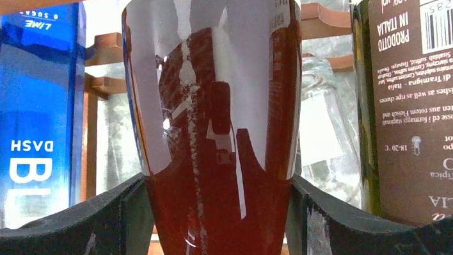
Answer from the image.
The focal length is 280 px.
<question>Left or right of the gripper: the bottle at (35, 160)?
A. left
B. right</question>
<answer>A.</answer>
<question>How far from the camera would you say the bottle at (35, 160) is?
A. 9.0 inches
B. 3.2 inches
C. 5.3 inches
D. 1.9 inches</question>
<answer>A.</answer>
